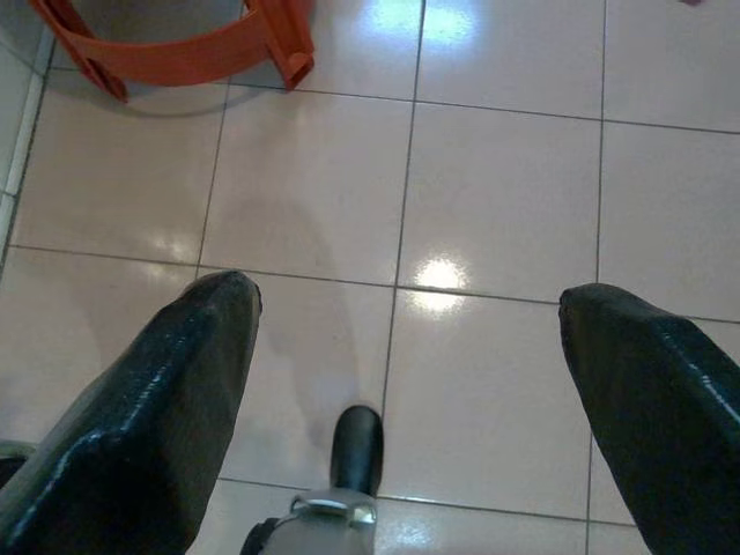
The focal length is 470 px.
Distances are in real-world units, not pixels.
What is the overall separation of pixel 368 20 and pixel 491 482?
27.47 inches

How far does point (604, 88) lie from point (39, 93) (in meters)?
0.88

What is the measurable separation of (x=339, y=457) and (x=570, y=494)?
31.0 cm

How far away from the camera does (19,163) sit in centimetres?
70.6

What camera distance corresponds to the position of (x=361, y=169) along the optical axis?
0.69m

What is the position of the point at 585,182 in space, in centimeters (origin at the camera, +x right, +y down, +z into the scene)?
(31.8, -13.3, 68.9)

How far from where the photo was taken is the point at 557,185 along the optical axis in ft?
2.26

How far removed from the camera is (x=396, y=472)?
24.22 inches

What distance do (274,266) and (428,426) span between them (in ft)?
0.99

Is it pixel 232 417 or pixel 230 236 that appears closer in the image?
pixel 232 417

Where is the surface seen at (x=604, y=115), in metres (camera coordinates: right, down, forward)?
(0.354, -0.238, 0.706)

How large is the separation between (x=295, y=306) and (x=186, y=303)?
57.6cm

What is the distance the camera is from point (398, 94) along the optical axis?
70.8 cm

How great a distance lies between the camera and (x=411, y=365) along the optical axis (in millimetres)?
638

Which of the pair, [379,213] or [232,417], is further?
[379,213]

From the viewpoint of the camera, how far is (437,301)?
0.66m

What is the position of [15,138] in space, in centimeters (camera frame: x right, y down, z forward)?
(-53.9, -20.3, 70.7)

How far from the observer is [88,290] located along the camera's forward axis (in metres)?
0.67

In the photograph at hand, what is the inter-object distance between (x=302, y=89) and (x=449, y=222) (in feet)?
0.98

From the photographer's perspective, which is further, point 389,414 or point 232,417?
point 389,414

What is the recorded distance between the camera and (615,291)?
8.9 centimetres
